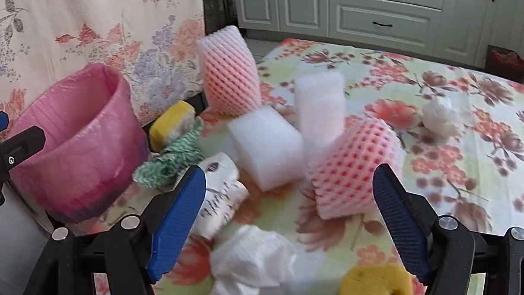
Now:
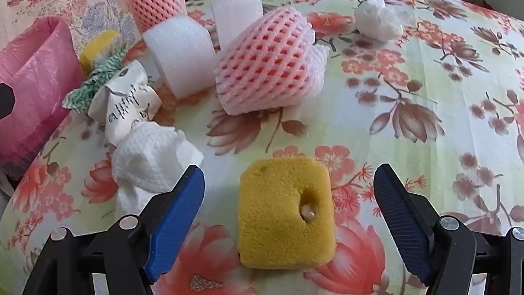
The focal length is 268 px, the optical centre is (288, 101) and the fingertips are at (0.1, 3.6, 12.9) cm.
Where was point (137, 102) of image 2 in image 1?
[228, 198]
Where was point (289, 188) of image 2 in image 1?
[382, 290]
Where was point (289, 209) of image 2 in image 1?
out of view
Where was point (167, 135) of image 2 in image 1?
[274, 243]
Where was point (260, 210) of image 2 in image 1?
out of view
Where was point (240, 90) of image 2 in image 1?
[337, 194]
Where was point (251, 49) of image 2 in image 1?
[348, 157]
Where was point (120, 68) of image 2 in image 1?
[199, 151]
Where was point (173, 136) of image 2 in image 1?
[279, 244]
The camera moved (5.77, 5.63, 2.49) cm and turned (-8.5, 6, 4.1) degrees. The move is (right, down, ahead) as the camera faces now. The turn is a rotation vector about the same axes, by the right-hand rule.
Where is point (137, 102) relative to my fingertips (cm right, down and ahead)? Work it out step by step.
Same point in image 1: (228, 198)
Lens distortion: too large to triangulate
Estimated depth ≈ 20.6 cm
Right of the camera ≈ -13.2 cm
Down from the camera ≈ 0.1 cm
Offset = (right, down, depth) - fingertips = (-13.2, 0.1, 20.6) - (0.1, 3.6, 12.9) = (-13.3, -3.5, 7.7) cm
Between the fingers? no
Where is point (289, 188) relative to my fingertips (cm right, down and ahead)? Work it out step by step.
Same point in image 1: (382, 290)
Lens distortion: too large to triangulate
Estimated depth ≈ 14.5 cm
Right of the camera ≈ 0.1 cm
Down from the camera ≈ 4.9 cm
Offset = (right, down, depth) - fingertips = (0.1, 4.9, 14.5) - (0.1, 3.6, 12.9) = (0.0, 1.3, 1.6) cm
Between the fingers? maybe
